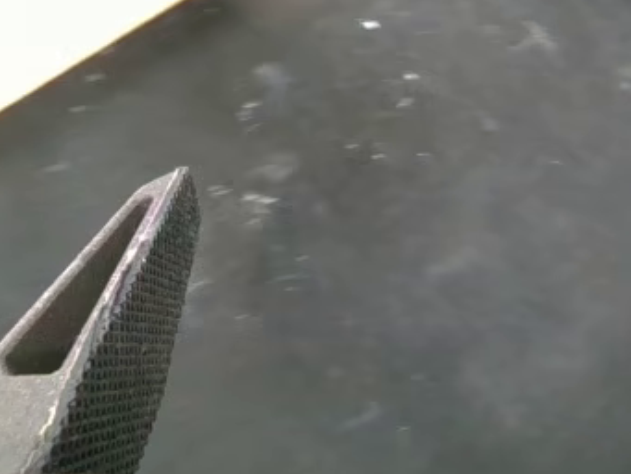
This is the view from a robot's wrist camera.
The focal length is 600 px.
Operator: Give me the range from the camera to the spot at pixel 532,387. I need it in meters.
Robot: 0.289 meters.
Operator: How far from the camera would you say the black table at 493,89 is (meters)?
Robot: 0.317 meters.
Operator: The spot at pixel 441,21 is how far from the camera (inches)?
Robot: 12.7 inches.
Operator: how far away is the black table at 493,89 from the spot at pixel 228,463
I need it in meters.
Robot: 0.230 meters.
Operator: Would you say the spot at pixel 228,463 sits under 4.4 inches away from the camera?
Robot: No.
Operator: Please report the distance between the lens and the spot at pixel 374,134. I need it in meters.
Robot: 0.309 meters.
